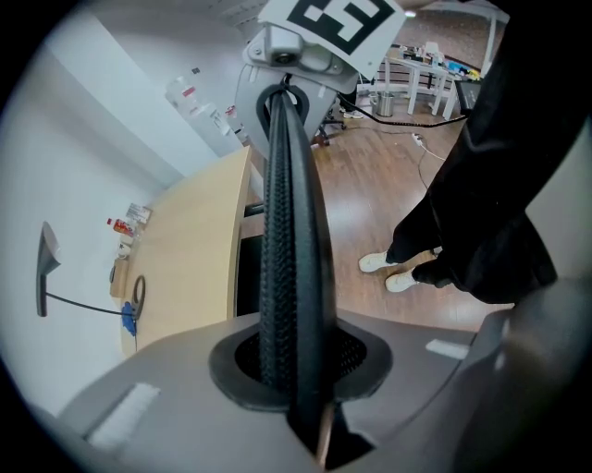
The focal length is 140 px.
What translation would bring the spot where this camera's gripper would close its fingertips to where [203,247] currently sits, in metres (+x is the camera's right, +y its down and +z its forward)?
(-0.267, -0.018, 0.240)

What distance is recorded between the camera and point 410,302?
0.722 metres

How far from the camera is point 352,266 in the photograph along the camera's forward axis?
945mm

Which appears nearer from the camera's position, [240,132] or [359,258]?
[359,258]

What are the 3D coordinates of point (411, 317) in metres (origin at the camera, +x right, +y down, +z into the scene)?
(0.768, 0.552, 0.682)

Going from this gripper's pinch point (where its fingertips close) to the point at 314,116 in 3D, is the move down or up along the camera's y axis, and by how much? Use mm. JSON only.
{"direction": "up", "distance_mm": 177}

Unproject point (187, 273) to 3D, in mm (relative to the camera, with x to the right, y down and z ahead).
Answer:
(-315, 115, 336)

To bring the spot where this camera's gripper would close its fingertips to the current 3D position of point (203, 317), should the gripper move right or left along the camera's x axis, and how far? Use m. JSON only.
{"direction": "left", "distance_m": 0.233}

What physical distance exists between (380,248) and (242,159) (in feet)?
3.318

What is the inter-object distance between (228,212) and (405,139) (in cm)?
192.5

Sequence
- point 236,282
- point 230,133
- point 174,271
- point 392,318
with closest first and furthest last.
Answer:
point 236,282 → point 174,271 → point 392,318 → point 230,133

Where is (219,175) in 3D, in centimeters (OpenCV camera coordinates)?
(-28.0, -21.7, 45.3)

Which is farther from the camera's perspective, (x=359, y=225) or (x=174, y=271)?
(x=359, y=225)

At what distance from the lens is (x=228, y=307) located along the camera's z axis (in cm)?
27.3

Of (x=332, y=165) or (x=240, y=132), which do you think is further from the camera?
(x=240, y=132)

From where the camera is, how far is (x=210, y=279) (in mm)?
306

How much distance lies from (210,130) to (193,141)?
387 millimetres

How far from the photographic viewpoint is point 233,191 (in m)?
0.392

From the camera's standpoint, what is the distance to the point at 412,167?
1.016m

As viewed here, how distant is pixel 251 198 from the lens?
4.623 feet

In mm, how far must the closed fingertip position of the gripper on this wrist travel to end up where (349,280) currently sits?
934

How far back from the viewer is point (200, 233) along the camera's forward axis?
1.229 feet

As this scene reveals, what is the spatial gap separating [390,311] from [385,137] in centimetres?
173.7

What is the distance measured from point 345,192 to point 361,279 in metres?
0.728

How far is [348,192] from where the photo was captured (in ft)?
3.727

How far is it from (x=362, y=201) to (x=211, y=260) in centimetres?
112.7

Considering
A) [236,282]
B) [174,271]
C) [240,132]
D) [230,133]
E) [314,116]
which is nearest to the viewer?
[314,116]
